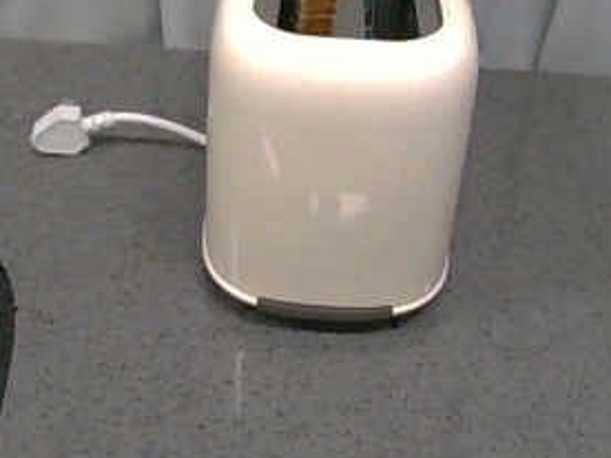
The camera is separated from the spot at x=375, y=290 by 0.467 m.
Measured from the camera, the closer of the spot at x=253, y=317 and the spot at x=47, y=180 is the spot at x=253, y=317.
The camera sees the spot at x=1, y=436 at a depth of 0.425 m.
In this image, the depth of the spot at x=32, y=213 is roughly 0.550 m.
From the viewpoint of this photo, the spot at x=187, y=397 is 0.448 m away.
The camera is separated from the spot at x=169, y=326 by 0.484 m.
In the real scene, the spot at x=1, y=436 and the spot at x=187, y=397 are separated by 0.088 m, point to point.
